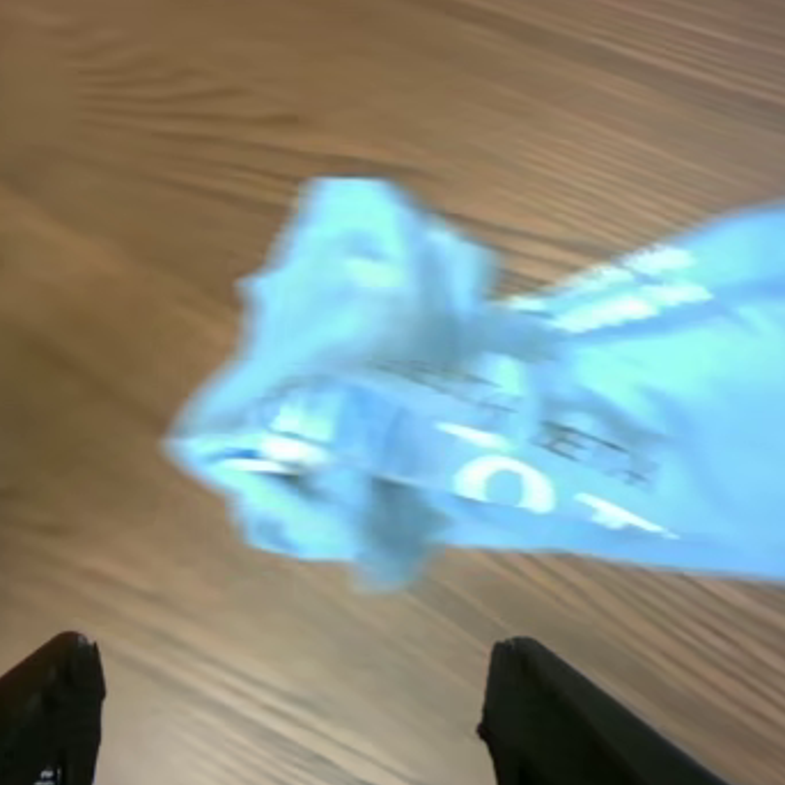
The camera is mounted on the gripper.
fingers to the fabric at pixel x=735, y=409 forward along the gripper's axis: 22.9 centimetres.
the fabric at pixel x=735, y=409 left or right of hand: Right.
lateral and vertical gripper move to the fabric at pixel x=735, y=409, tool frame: Right 19.7 centimetres, then down 6.9 centimetres.
